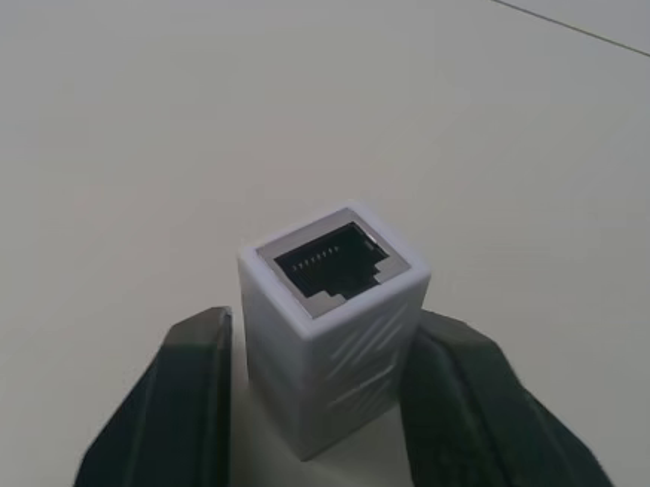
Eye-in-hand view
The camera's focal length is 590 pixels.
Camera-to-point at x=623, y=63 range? ~17.9 centimeters
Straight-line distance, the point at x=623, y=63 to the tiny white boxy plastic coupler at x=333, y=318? ~14.7 centimeters
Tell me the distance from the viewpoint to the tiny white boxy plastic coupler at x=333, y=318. ~7.5 centimeters
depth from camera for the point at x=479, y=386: ~7.3 centimeters
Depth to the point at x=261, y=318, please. ~8.5 centimeters
